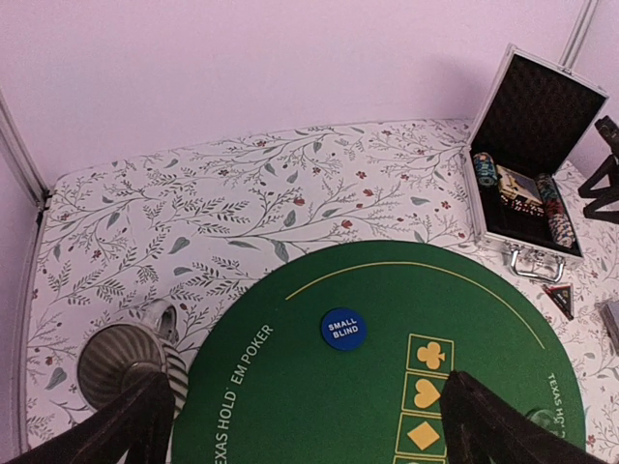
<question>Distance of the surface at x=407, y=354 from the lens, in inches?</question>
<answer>12.9 inches</answer>
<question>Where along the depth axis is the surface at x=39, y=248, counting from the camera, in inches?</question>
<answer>14.4 inches</answer>
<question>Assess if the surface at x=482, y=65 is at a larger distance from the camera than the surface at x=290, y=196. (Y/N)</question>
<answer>Y</answer>
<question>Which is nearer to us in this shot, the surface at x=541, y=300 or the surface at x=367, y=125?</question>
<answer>the surface at x=541, y=300</answer>
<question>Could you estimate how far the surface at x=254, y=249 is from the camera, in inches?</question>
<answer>15.8 inches</answer>
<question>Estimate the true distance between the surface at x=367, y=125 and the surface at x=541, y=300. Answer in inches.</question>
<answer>17.1 inches</answer>
